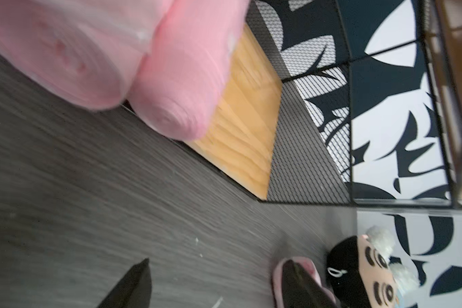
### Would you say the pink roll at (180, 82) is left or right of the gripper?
left

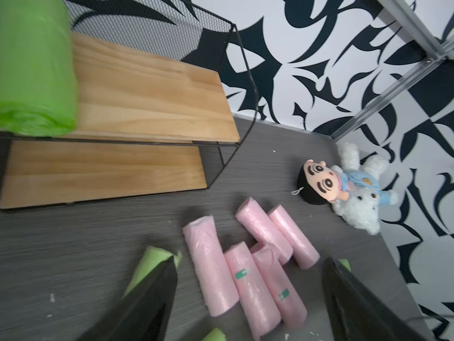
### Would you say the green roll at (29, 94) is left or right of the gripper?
left

